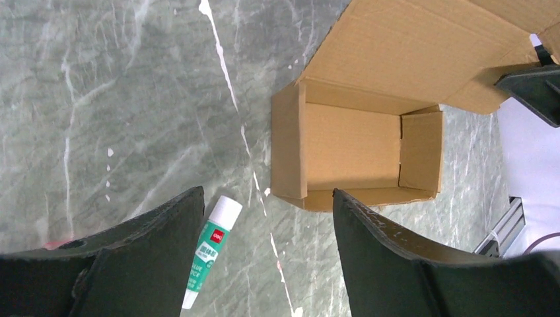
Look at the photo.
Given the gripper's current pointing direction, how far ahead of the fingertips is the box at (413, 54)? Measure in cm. 11.6 cm.
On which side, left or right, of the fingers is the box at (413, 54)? Right.
